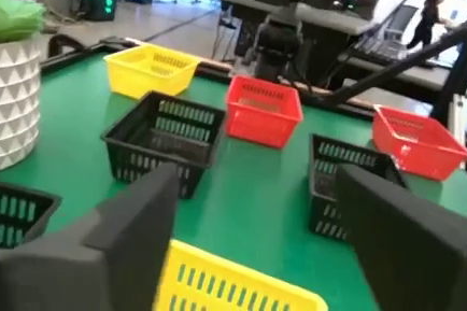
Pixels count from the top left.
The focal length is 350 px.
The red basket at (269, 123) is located 39.7 cm from the end effector's fingertips.
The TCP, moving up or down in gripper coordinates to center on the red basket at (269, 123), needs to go 11.9 cm down.
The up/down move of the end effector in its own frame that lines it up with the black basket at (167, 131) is 12.2 cm down.
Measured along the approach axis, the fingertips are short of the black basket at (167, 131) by 34.9 cm.
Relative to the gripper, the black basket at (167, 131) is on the left.
